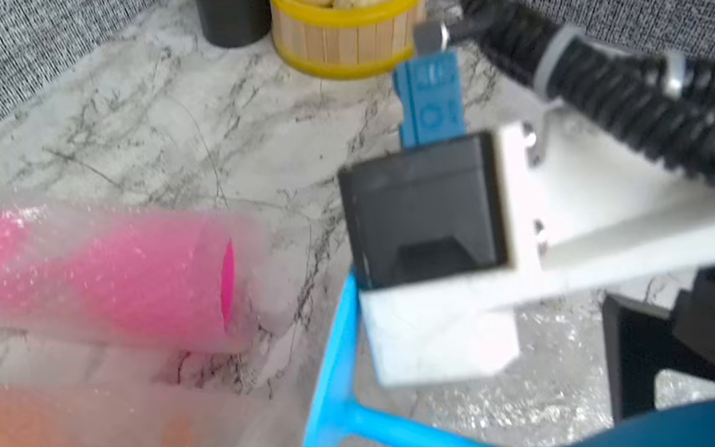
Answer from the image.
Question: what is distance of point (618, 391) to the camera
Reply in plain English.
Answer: The depth of point (618, 391) is 16.9cm.

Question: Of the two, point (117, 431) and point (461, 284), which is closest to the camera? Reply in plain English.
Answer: Of point (117, 431) and point (461, 284), nearest the camera position is point (461, 284).

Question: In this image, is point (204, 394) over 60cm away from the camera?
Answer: No.

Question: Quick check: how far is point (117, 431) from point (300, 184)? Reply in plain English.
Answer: Point (300, 184) lies at a distance from point (117, 431) of about 25.4cm.

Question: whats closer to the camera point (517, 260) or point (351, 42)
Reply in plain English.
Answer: In this photo, of point (517, 260) and point (351, 42), the one closer to the camera is point (517, 260).

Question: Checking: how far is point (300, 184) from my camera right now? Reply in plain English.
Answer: The range from the camera to point (300, 184) is 45.7cm.

